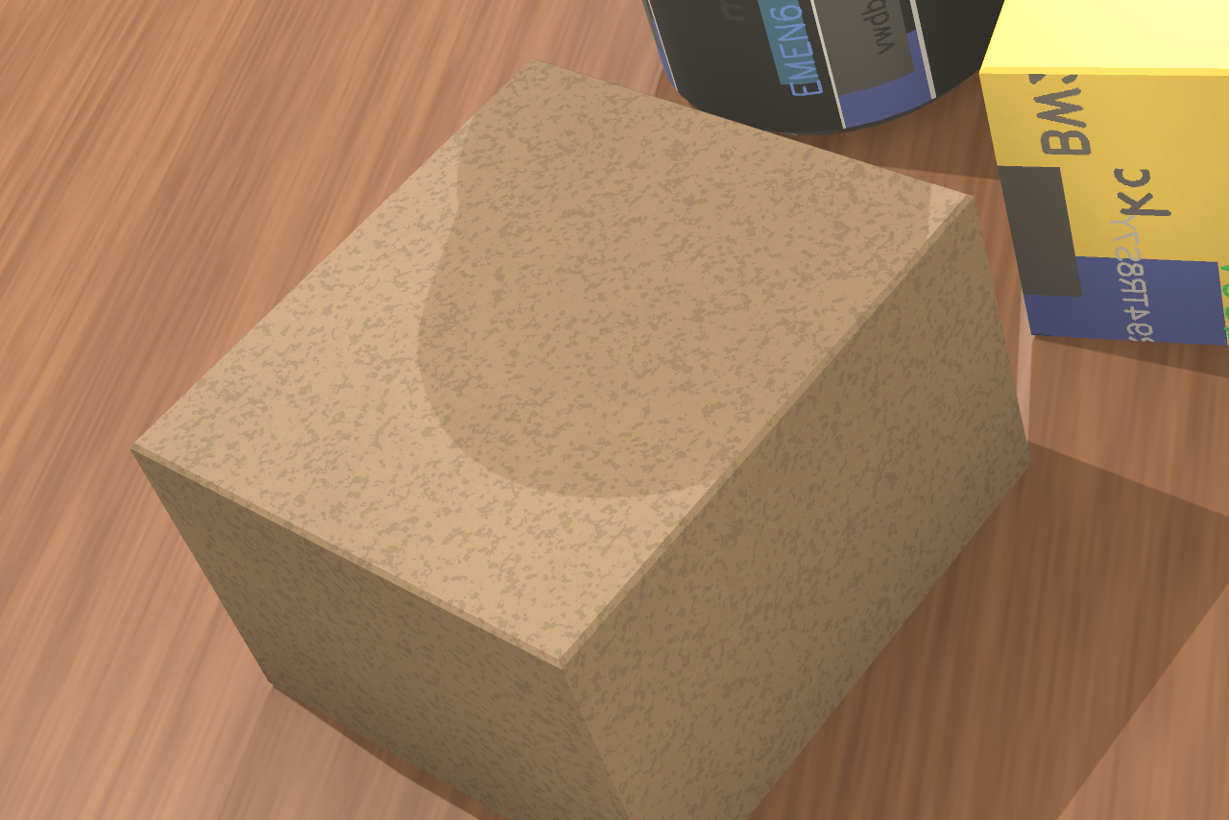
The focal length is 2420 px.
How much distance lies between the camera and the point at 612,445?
35.0 cm

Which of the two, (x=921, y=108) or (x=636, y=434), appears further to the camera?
(x=921, y=108)

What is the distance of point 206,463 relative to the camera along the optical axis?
1.214 feet

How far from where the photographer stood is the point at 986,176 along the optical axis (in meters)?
0.463

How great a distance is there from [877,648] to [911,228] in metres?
0.070

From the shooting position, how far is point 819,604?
1.215 feet

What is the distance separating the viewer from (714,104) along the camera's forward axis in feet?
1.585

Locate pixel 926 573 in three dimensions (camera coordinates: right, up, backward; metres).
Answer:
(0.051, -0.027, -0.393)

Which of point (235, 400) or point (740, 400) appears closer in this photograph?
point (740, 400)

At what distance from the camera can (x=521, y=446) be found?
1.162 feet

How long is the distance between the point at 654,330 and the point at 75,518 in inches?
5.97

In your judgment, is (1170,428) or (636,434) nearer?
(636,434)

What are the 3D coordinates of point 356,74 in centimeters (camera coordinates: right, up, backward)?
(-5.8, 7.5, -54.0)

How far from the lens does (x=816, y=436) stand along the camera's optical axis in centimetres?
35.4

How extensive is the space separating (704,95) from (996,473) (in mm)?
120

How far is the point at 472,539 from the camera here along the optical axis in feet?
1.129

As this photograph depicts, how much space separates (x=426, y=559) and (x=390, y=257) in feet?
0.221
